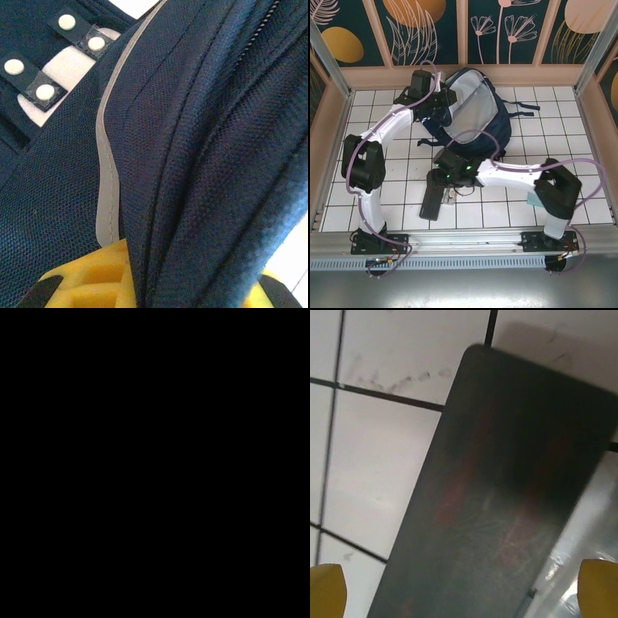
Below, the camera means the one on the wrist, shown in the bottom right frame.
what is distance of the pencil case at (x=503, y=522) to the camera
The depth is 15 centimeters.
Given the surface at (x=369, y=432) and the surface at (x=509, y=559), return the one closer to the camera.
Going with the surface at (x=509, y=559).
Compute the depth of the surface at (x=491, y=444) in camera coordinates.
The camera is 15 centimeters from the surface at (x=491, y=444).
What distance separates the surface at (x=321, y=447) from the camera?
Looks like 22 centimeters.
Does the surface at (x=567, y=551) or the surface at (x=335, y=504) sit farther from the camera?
The surface at (x=335, y=504) is the more distant one.
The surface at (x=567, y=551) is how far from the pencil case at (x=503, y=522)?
Roughly 3 centimeters.
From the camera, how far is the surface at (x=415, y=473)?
Maybe 19 centimeters.
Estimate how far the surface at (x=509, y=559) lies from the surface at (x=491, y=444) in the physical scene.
About 5 centimeters.
